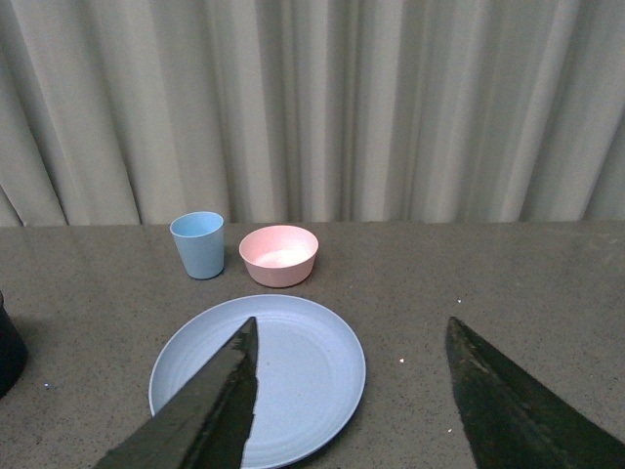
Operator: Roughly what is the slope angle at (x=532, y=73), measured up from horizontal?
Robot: 88 deg
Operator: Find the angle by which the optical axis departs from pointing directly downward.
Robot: 61 deg
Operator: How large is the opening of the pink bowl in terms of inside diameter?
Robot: 120 mm
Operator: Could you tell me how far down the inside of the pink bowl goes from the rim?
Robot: 40 mm
